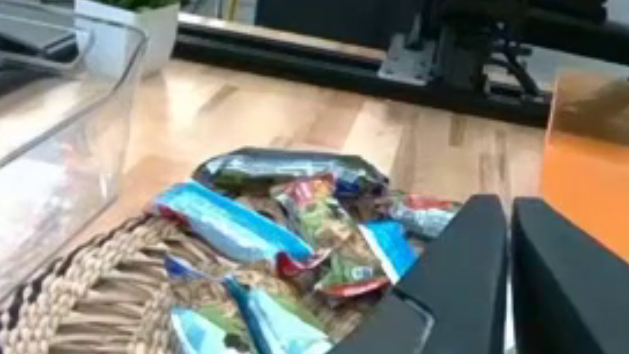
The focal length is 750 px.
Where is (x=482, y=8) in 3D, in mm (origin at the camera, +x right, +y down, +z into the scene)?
(168, -168, 722)

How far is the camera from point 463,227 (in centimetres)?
9.3

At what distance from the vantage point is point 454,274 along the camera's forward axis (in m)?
0.08

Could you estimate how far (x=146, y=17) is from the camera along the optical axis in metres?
0.70

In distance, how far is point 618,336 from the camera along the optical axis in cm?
6.4

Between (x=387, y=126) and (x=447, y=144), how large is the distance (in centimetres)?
5.7

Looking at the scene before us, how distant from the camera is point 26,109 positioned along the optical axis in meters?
0.53

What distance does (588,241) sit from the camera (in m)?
0.09

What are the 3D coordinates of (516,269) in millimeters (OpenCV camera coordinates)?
(25, 11, 91)

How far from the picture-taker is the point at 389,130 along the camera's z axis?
25.59 inches

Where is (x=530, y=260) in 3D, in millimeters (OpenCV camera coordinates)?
(25, 10, 86)

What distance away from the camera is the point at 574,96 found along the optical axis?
0.67 metres

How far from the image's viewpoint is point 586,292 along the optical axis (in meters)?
0.07
